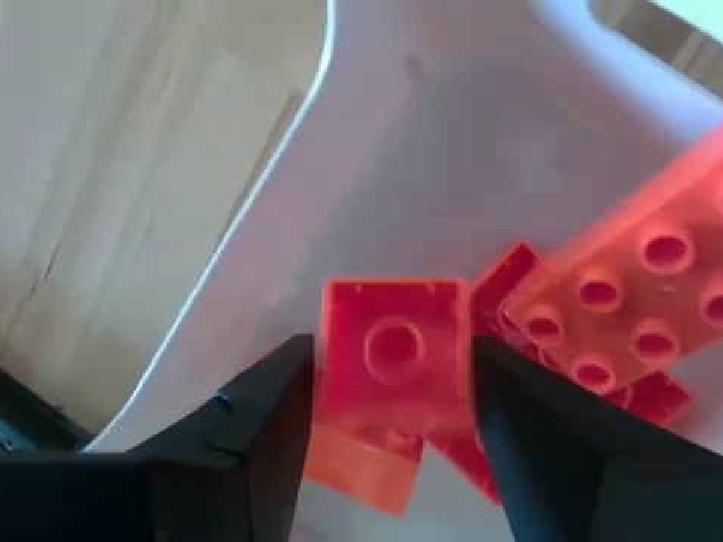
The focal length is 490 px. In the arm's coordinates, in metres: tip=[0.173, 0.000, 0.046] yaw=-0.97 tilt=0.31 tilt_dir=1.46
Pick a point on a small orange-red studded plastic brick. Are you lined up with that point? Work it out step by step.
Small orange-red studded plastic brick: pixel (707, 256)
Going straight down, the gripper lands at: (399, 360)
Offset right in the picture ≈ 0.059 m
Offset up in the picture ≈ 0.025 m
Picture right, in the arm's axes = (cos(yaw), sin(yaw)) = (cos(-0.97), sin(-0.97)) = (0.565, -0.825)
Picture up, in the arm's axes = (-sin(yaw), cos(yaw)) = (0.825, 0.565)
Move = offset right × picture right + offset up × picture up = 0.059 × (0.565, -0.825) + 0.025 × (0.825, 0.565) = (0.054, -0.035) m
Target = tip + move = (0.173, 0.000) + (0.054, -0.035) = (0.227, -0.035) m
Length of the move = √(0.054² + (-0.035)²) = 0.064 m
Lined up (within 0.02 m)? 0.064 ≥ 0.02, so no
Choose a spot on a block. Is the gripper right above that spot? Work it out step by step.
Block: pixel (460, 453)
Going straight down, the gripper lands at: (399, 360)
Offset right in the picture ≈ 0.013 m
Offset up in the picture ≈ -0.041 m
Picture right, in the arm's axes = (cos(yaw), sin(yaw)) = (cos(-0.97), sin(-0.97)) = (0.565, -0.825)
Picture up, in the arm's axes = (-sin(yaw), cos(yaw)) = (0.825, 0.565)
Move = offset right × picture right + offset up × picture up = 0.013 × (0.565, -0.825) + (-0.041) × (0.825, 0.565) = (-0.026, -0.034) m
Target = tip + move = (0.173, 0.000) + (-0.026, -0.034) = (0.147, -0.034) m
Length of the move = √((-0.026)² + (-0.034)²) = 0.043 m
Lined up (within 0.02 m)? 0.043 ≥ 0.02, so no
